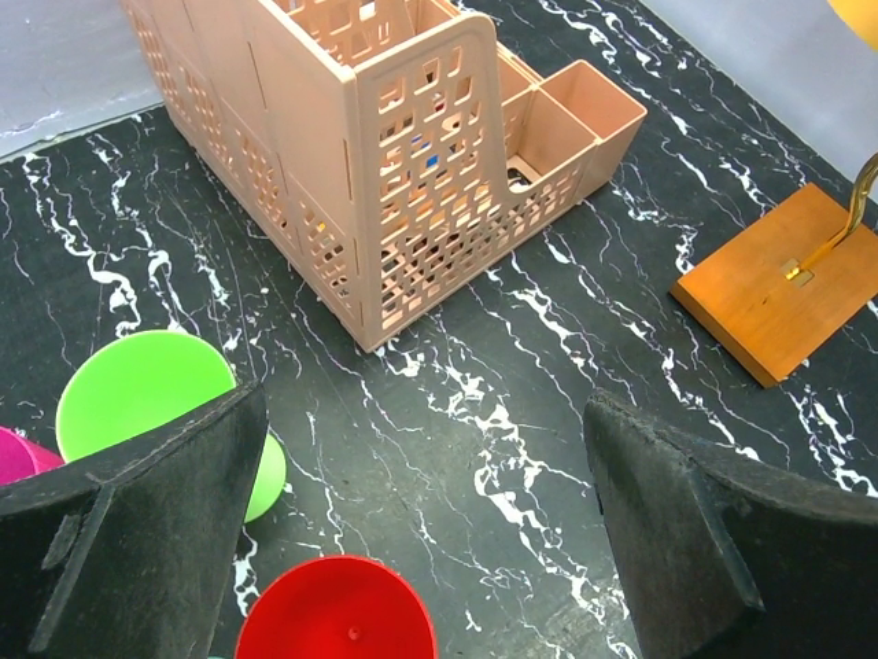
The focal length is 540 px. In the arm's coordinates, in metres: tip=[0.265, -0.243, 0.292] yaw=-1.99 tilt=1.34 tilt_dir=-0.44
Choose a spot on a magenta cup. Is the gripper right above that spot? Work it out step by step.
Magenta cup: pixel (22, 459)
Where the gripper would land: (392, 527)
Error right in the image ≈ -0.185 m
Error up in the image ≈ 0.010 m
Image right, in the arm's axes = (cos(yaw), sin(yaw)) = (cos(-1.99), sin(-1.99)) = (-0.407, -0.913)
Image up, in the arm's axes = (-sin(yaw), cos(yaw)) = (0.913, -0.407)
Move = error right × image right + error up × image up = -0.185 × (-0.407, -0.913) + 0.010 × (0.913, -0.407) = (0.084, 0.165) m
Target = tip + move = (0.265, -0.243) + (0.084, 0.165) = (0.349, -0.078) m
Length of the move = √(0.084² + 0.165²) = 0.185 m
Lined up (within 0.02 m)? 0.185 ≥ 0.02, so no
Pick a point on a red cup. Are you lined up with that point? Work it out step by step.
Red cup: pixel (339, 607)
Where the gripper would land: (392, 527)
Error right in the image ≈ -0.029 m
Error up in the image ≈ -0.053 m
Image right, in the arm's axes = (cos(yaw), sin(yaw)) = (cos(-1.99), sin(-1.99)) = (-0.407, -0.913)
Image up, in the arm's axes = (-sin(yaw), cos(yaw)) = (0.913, -0.407)
Move = error right × image right + error up × image up = -0.029 × (-0.407, -0.913) + (-0.053) × (0.913, -0.407) = (-0.037, 0.048) m
Target = tip + move = (0.265, -0.243) + (-0.037, 0.048) = (0.228, -0.195) m
Length of the move = √((-0.037)² + 0.048²) = 0.061 m
Lined up (within 0.02 m)? 0.061 ≥ 0.02, so no
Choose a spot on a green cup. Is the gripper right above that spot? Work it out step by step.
Green cup: pixel (147, 378)
Where the gripper would land: (392, 527)
Error right in the image ≈ -0.136 m
Error up in the image ≈ 0.054 m
Image right, in the arm's axes = (cos(yaw), sin(yaw)) = (cos(-1.99), sin(-1.99)) = (-0.407, -0.913)
Image up, in the arm's axes = (-sin(yaw), cos(yaw)) = (0.913, -0.407)
Move = error right × image right + error up × image up = -0.136 × (-0.407, -0.913) + 0.054 × (0.913, -0.407) = (0.105, 0.102) m
Target = tip + move = (0.265, -0.243) + (0.105, 0.102) = (0.370, -0.141) m
Length of the move = √(0.105² + 0.102²) = 0.146 m
Lined up (within 0.02 m)? 0.146 ≥ 0.02, so no
